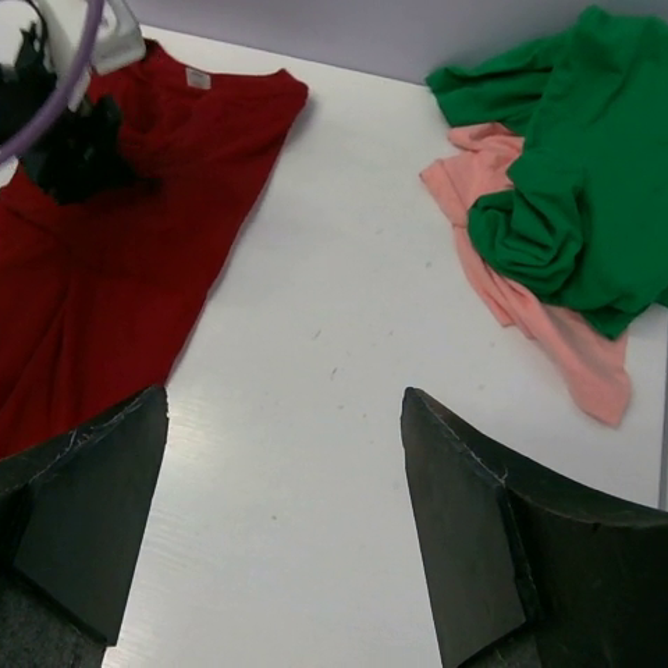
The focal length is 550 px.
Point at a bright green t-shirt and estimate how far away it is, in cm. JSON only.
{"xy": [611, 155], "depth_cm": 42.5}
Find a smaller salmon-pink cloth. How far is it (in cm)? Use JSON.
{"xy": [542, 327], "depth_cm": 44.2}
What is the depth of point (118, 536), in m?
0.11
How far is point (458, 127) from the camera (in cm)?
53.6
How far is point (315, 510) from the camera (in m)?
0.41
